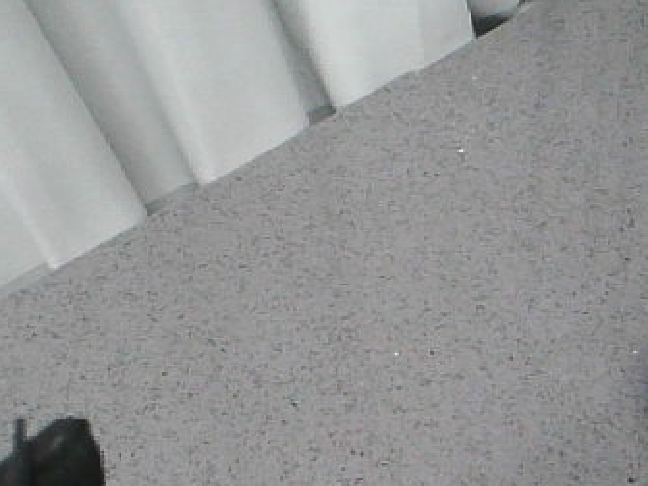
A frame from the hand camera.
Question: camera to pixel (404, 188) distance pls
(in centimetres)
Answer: 63.2

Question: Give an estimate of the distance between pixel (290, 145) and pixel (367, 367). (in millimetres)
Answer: 196

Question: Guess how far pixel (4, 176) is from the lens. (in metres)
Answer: 0.562

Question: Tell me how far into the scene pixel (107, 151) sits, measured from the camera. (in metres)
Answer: 0.608

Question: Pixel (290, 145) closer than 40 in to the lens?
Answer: Yes

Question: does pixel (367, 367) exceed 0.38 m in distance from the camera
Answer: Yes

